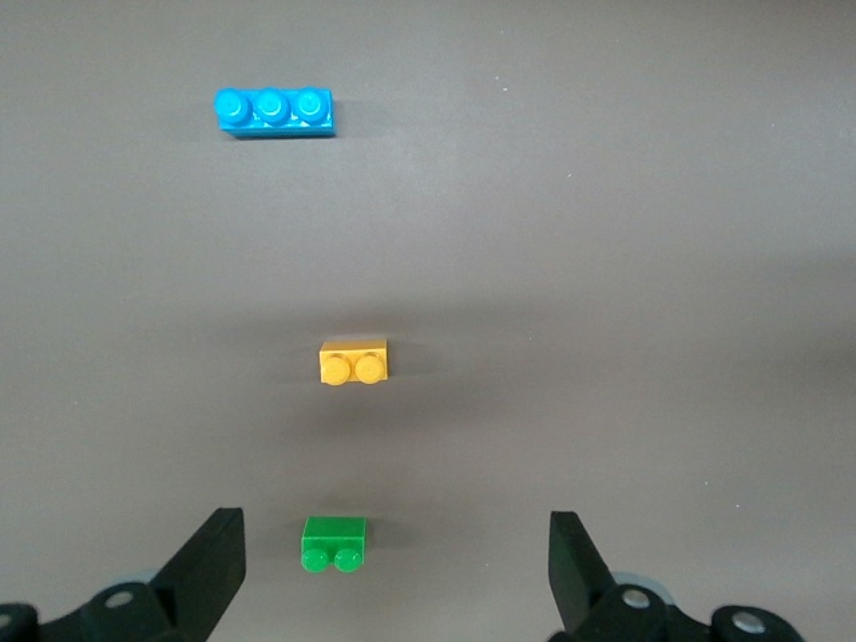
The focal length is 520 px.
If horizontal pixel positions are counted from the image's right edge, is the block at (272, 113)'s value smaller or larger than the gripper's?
larger
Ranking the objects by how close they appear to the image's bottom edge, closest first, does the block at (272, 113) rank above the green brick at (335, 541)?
no
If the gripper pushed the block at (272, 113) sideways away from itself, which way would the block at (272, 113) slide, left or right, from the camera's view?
left
